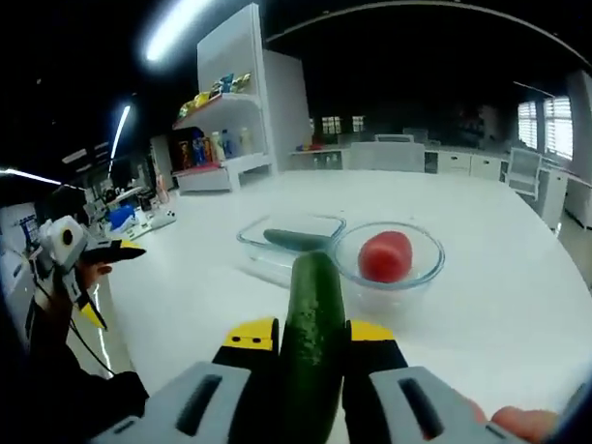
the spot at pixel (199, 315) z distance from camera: 285 mm.
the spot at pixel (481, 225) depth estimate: 363 mm.
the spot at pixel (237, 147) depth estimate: 1278 mm.
